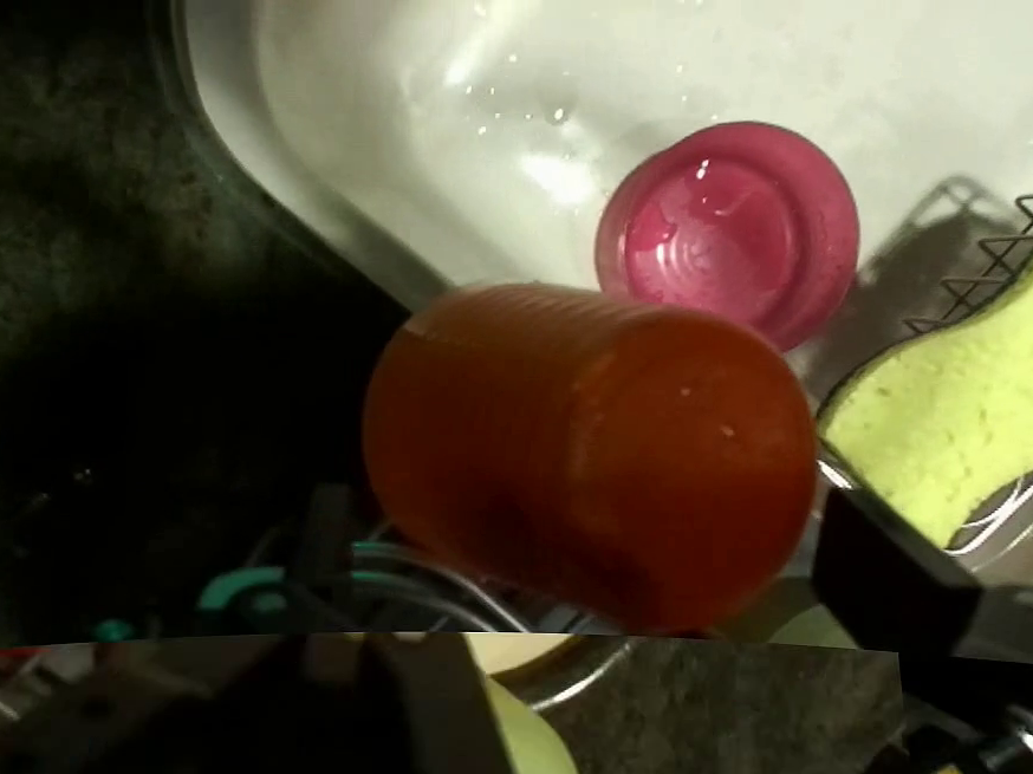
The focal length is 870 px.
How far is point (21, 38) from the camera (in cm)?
27.2
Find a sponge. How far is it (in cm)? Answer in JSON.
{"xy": [1002, 379], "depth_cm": 32.8}
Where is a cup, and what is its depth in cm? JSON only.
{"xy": [601, 450], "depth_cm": 14.2}
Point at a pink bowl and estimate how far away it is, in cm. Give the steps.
Position in the image: (731, 232)
Opposite edges: (620, 184), (856, 265)
Apparent span = sqrt((856 - 620)^2 + (265 - 184)^2) = 250 px
Real span ≈ 12.7 cm
Depth = focal length * real span / apparent span = 870 * 12.7 / 250 = 44.2 cm
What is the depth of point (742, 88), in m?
0.468
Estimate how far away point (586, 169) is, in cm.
47.5
